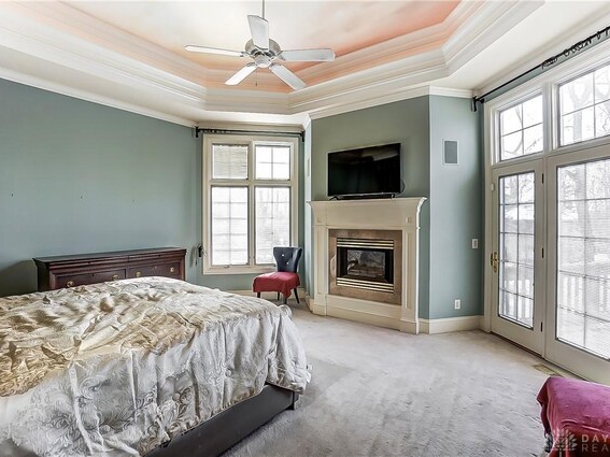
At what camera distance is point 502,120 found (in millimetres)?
3852

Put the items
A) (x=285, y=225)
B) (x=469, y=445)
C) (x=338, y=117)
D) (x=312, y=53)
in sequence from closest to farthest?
(x=469, y=445), (x=312, y=53), (x=338, y=117), (x=285, y=225)

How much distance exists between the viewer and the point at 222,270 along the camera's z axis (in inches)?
222

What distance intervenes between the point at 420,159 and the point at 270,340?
2.96m

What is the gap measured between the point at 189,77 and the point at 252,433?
4422mm

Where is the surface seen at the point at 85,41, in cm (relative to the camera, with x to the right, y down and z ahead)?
(-231, -198, 360)

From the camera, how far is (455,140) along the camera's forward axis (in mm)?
4028

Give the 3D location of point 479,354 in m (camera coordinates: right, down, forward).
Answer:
(1.80, 1.29, 3.32)

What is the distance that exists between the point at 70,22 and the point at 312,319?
4351 millimetres

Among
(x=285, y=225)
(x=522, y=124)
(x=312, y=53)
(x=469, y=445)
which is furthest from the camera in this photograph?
(x=285, y=225)

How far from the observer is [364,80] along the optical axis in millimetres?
4277

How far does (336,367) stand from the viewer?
121 inches

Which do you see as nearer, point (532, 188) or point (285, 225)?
point (532, 188)

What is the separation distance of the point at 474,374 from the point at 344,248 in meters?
2.30

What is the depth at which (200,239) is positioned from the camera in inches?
221

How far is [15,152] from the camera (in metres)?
3.79

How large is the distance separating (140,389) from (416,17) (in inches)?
156

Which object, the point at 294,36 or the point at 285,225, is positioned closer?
the point at 294,36

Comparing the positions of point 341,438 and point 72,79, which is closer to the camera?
point 341,438

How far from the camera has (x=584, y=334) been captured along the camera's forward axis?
2.77 m

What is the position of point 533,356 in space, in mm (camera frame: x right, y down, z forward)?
(2308, 1292, 3240)

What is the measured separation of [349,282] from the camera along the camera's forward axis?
4.65 m

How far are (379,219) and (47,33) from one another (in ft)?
13.3
